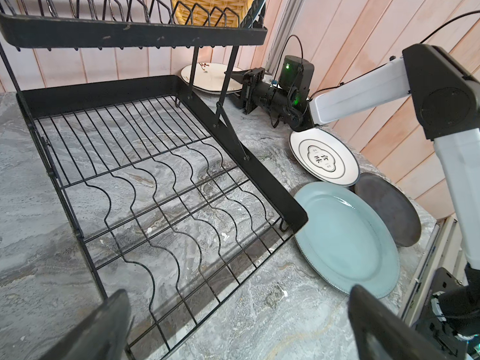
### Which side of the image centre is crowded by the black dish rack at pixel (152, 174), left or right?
left

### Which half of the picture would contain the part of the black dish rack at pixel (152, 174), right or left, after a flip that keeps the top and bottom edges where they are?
right

